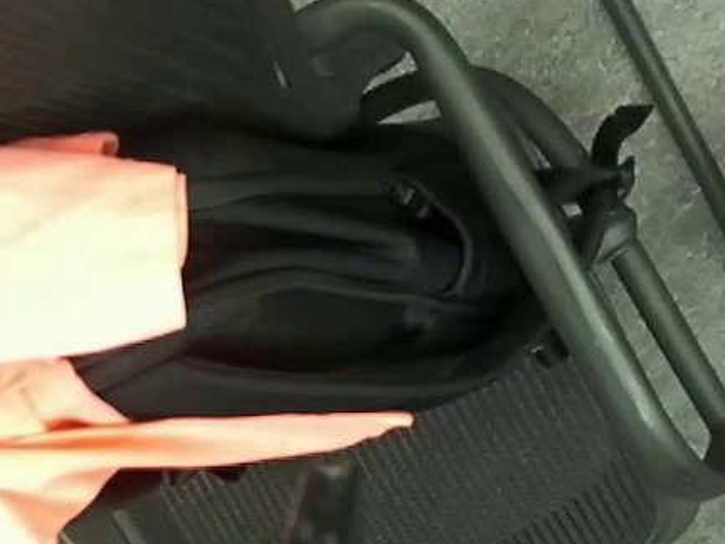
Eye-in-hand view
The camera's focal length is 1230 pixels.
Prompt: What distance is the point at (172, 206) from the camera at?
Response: 52.9 centimetres

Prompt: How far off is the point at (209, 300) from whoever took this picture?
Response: 57.6 centimetres

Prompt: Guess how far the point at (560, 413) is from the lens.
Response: 93.3 centimetres

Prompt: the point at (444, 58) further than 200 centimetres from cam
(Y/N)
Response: N

